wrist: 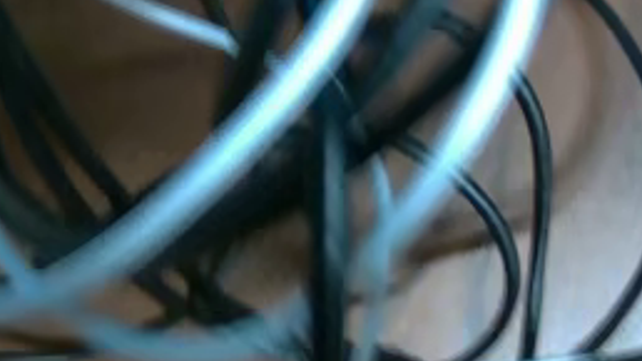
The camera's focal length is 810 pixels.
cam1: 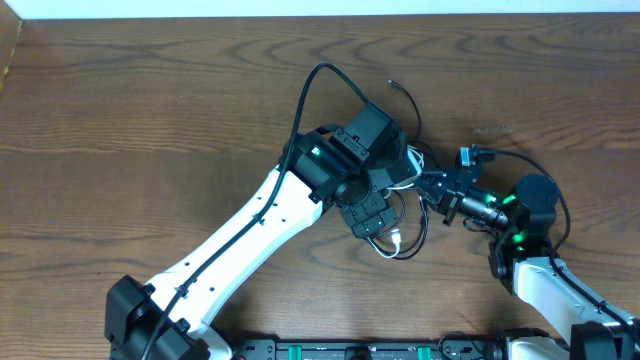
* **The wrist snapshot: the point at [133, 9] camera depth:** 274 mm.
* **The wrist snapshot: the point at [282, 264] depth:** 274 mm.
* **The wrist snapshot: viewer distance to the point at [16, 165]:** 280 mm.
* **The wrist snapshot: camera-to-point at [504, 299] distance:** 272 mm.
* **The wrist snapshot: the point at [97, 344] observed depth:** 279 mm.
